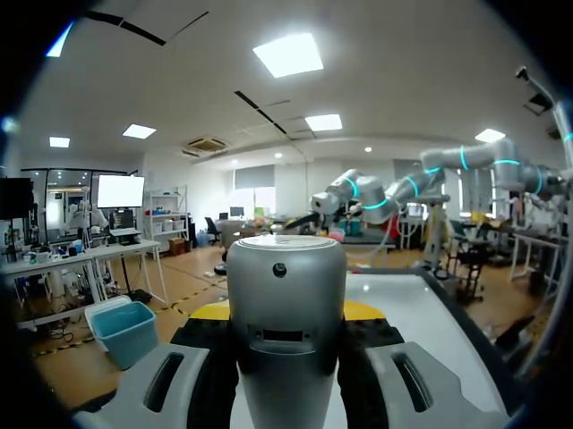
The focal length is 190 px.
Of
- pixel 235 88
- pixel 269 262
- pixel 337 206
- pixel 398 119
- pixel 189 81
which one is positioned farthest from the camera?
pixel 398 119

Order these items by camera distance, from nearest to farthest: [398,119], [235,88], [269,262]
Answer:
[269,262] → [235,88] → [398,119]

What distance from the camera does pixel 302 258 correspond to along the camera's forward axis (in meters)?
0.067

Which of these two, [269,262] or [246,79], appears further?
[246,79]

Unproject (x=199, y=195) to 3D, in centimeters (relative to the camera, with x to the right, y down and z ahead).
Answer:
(-271.5, -76.9, 512.9)

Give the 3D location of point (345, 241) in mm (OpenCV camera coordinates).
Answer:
(482, 184, 1633)

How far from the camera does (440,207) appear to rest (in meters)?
1.786

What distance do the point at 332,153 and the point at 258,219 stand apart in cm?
313.3

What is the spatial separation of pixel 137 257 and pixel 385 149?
647.6 centimetres

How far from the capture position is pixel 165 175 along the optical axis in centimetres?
409.9

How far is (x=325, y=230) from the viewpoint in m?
0.624

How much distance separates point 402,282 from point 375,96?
261.4 centimetres

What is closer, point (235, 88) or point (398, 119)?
point (235, 88)

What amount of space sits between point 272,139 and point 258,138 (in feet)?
1.089

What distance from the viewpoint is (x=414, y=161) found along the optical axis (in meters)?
4.266

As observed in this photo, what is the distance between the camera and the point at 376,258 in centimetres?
282.2

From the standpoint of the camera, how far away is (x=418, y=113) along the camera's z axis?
2244mm

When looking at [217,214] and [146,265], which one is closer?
[146,265]

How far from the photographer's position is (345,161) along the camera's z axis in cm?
471.7

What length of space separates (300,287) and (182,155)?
18.192 ft

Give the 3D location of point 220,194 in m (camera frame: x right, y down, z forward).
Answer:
(-2.239, -0.857, 5.732)

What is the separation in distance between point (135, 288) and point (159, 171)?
3.237 meters

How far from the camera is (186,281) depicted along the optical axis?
96.50 inches
